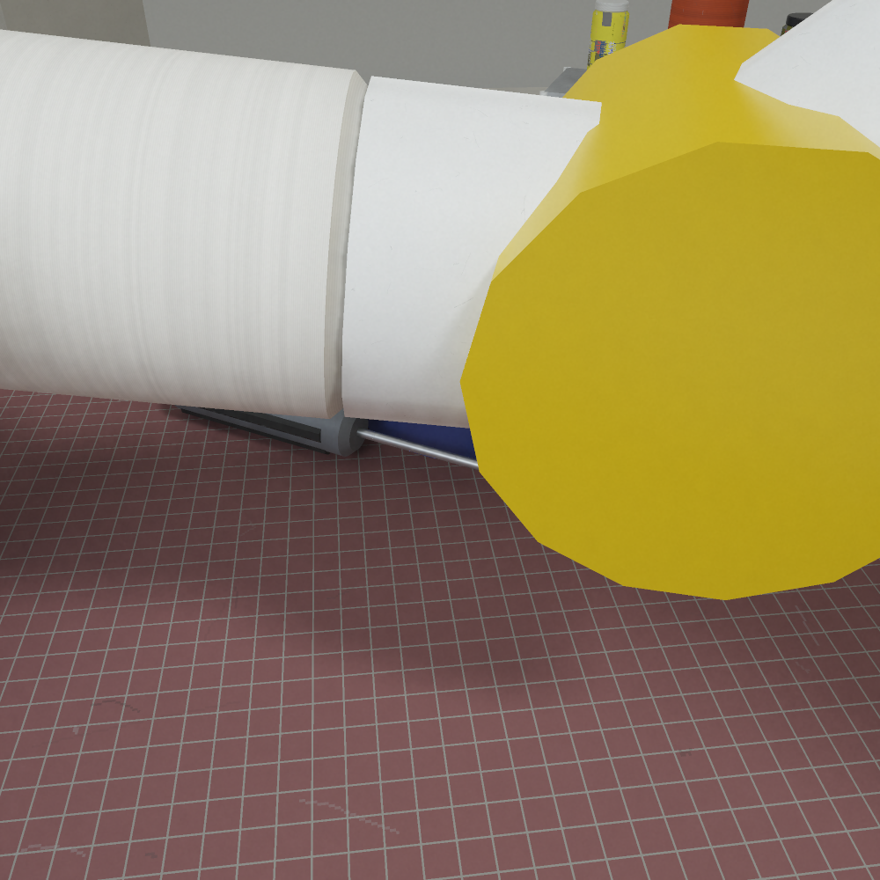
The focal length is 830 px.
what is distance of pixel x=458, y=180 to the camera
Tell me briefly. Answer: The z-distance from the camera to pixel x=458, y=180 is 13.5 cm.
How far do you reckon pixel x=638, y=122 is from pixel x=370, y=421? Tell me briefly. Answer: From pixel x=638, y=122 to pixel x=370, y=421 it is 19.6 cm.
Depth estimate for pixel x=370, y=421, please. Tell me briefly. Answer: By my estimate, pixel x=370, y=421 is 31.5 cm from the camera.
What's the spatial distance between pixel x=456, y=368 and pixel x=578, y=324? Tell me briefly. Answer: The distance from pixel x=456, y=368 to pixel x=578, y=324 is 2.5 cm.
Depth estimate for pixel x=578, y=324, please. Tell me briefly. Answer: Along the camera's viewing axis, pixel x=578, y=324 is 12.9 cm out.
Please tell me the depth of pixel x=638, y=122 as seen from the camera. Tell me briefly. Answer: Pixel x=638, y=122 has a depth from the camera of 13.3 cm.
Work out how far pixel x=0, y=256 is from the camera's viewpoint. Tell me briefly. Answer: Measured from the camera, pixel x=0, y=256 is 13.2 cm away.
